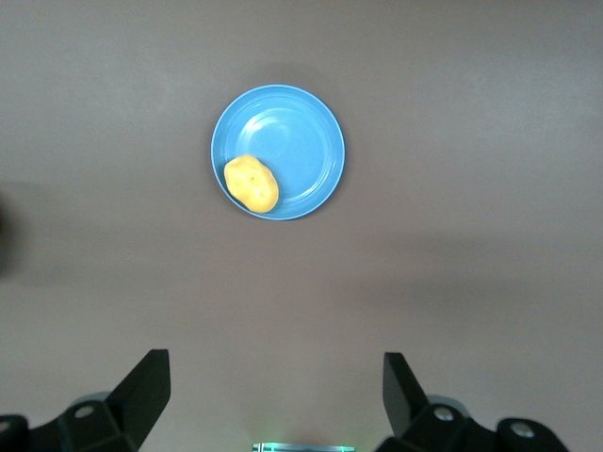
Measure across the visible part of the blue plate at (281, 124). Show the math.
Actual size ≈ 20.0 cm
Edge pixels: (230, 104), (325, 199)
Size in pixels = √((325 − 230)² + (199 − 104)²) = 134 px
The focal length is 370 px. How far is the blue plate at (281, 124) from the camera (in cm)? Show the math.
Depth = focal length × actual size / size in pixels = 370 × 20.0 / 134 = 55.2 cm
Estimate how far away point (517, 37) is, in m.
0.536
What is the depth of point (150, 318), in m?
0.627
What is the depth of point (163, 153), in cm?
56.7
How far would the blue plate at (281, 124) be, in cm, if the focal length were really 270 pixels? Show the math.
Depth = focal length × actual size / size in pixels = 270 × 20.0 / 134 = 40.3 cm
